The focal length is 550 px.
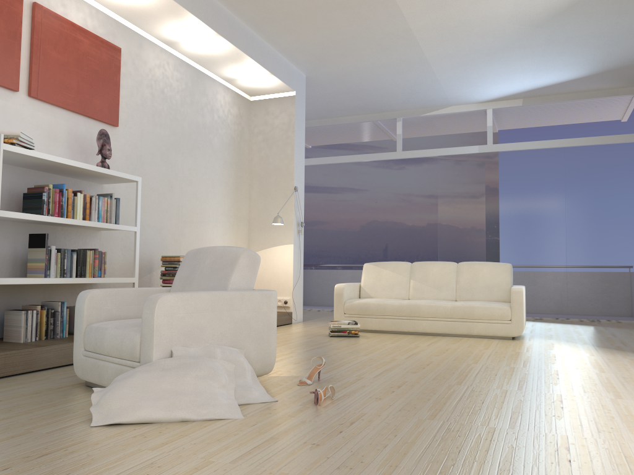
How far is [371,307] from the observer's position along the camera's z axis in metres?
6.46

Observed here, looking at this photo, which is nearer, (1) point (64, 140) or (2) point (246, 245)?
(1) point (64, 140)

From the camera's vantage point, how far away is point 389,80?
818cm

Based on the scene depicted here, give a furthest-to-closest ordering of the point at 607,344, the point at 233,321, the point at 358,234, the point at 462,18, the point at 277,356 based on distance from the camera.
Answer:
the point at 358,234 > the point at 462,18 > the point at 607,344 > the point at 277,356 > the point at 233,321

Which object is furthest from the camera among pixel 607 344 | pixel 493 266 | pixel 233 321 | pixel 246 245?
pixel 246 245

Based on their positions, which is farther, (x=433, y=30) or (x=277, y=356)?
(x=433, y=30)

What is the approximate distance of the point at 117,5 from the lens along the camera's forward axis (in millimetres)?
5263

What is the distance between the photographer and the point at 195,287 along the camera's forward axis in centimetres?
350

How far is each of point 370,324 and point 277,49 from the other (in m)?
3.70

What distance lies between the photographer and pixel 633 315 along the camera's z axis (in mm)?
8205

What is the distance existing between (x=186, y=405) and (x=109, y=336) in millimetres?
769

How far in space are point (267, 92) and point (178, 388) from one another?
5.85 meters

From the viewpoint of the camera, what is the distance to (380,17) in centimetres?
620

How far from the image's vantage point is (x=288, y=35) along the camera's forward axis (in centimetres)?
669

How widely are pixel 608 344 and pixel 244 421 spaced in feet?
14.7

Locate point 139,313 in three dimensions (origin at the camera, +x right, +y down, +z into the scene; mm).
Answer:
(-1149, 491, 3558)

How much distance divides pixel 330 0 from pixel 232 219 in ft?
10.1

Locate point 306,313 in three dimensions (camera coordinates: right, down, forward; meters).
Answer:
(-0.19, 1.31, 9.42)

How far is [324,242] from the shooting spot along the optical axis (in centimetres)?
1440

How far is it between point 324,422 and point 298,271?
5192 millimetres

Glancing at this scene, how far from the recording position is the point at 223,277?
337cm

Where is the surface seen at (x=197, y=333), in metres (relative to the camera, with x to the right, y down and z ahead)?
(-0.64, 0.52, 2.95)

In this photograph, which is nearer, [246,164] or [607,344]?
[607,344]
